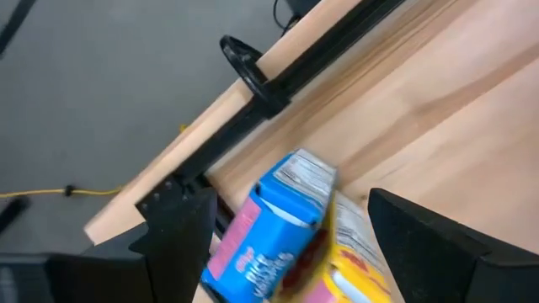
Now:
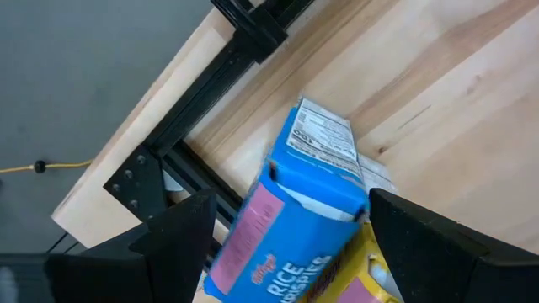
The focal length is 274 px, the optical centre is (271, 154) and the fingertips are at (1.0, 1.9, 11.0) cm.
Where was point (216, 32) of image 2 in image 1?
[239, 94]
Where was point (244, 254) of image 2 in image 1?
[233, 247]
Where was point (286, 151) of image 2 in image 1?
[270, 178]
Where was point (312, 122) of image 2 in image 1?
[301, 165]
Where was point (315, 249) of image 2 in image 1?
[281, 246]
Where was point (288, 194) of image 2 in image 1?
[265, 204]
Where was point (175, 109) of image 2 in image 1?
[201, 149]
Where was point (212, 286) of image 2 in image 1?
[208, 275]
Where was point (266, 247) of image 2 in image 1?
[248, 241]
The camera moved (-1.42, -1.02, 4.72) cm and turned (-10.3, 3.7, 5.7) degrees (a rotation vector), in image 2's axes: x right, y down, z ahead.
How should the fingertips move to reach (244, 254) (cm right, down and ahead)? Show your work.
In image 1: (233, 247)
Lens distortion: small
Without the rotation = (233, 247) rotated by (10.3, -3.7, -5.7) degrees = (224, 199)
Disparity in y = 199 - 254 = -55 px
Pixels from centre = 199 - 154 = 45 px
Depth = (focal length * move down - pixels from centre * move ahead) / disparity = (274 * (-1.02) - 45 * 4.72) / (-55) = (-279.48 - 212.4) / (-55) = -491.88 / (-55) = 8.9 cm
Right of the camera = (x - centre x) * depth / focal length = (244 - 271) * 8.9 / 274 = -0.9 cm
Down from the camera = (y - centre y) * depth / focal length = (254 - 154) * 8.9 / 274 = 3.2 cm
Offset = (right, down, depth) - fingertips = (-0.9, 3.2, 8.9) - (1.0, 1.9, 11.0) = (-1.9, 1.3, -2.1) cm
Between the fingers? yes
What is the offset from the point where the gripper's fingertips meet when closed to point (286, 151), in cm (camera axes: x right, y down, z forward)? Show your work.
In image 1: (270, 178)
Lens distortion: small
Without the rotation = (270, 178) rotated by (10.3, -3.7, -5.7) degrees = (252, 130)
Disparity in x = 252 - 286 = -34 px
Pixels from centre = 252 - 271 = -19 px
Depth = (focal length * move right - pixels from centre * move ahead) / disparity = (274 * (-1.42) - (-19) * 4.72) / (-34) = (-389.08 - (-89.68)) / (-34) = -299.4 / (-34) = 8.8 cm
Right of the camera = (x - centre x) * depth / focal length = (286 - 271) * 8.8 / 274 = 0.5 cm
Down from the camera = (y - centre y) * depth / focal length = (151 - 154) * 8.8 / 274 = -0.1 cm
Offset = (right, down, depth) - fingertips = (0.5, -0.1, 8.8) - (1.0, 1.9, 11.0) = (-0.5, -2.0, -2.2) cm
Between the fingers? no
